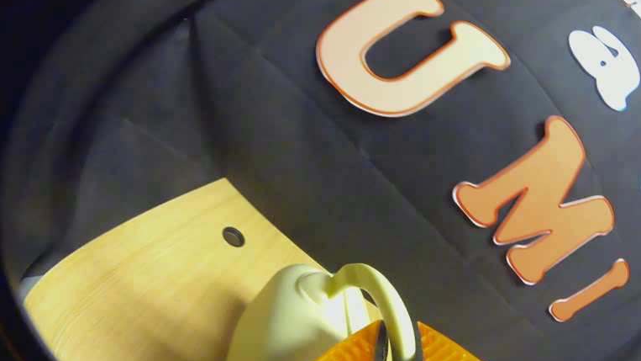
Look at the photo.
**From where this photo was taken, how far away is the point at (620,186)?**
Approx. 12.3 inches.

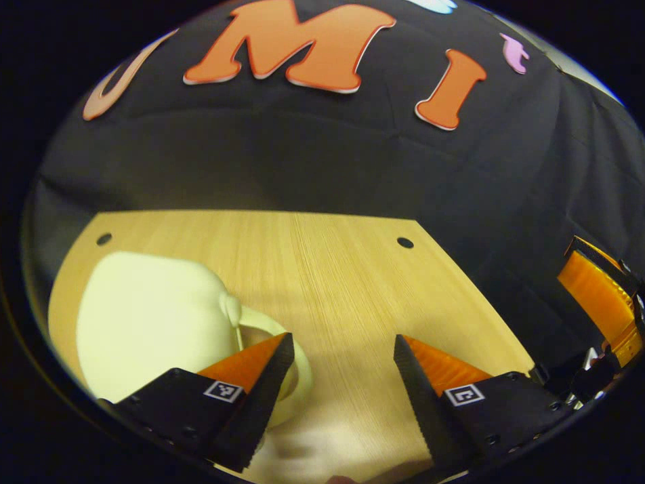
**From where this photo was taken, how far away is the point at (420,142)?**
Approx. 18.3 inches.

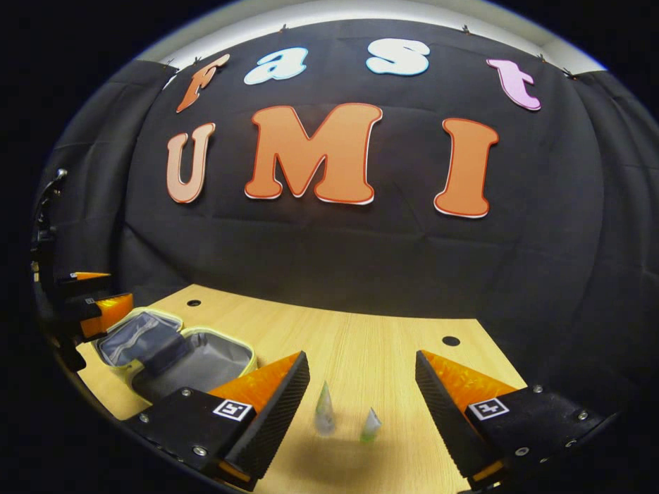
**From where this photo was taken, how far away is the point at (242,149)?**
Approx. 22.9 inches.

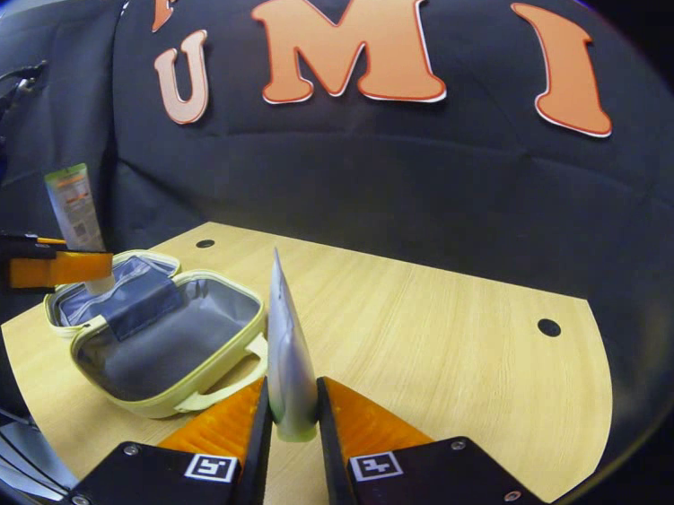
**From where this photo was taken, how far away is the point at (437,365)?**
Approx. 14.9 inches.

